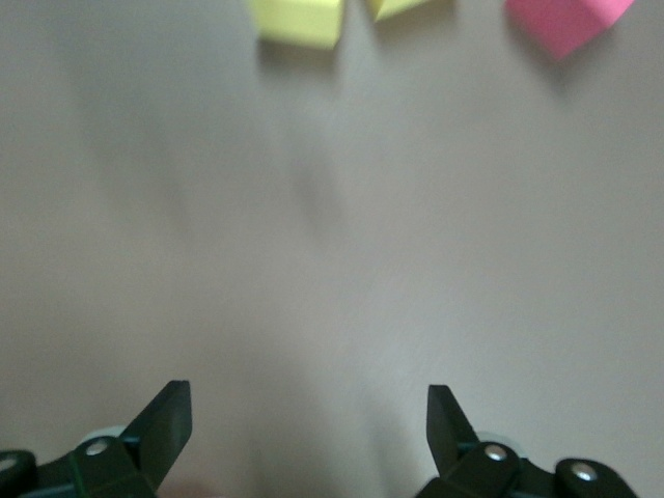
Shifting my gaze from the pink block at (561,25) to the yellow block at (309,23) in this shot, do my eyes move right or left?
left
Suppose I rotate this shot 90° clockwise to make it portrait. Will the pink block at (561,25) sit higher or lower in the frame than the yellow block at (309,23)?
lower
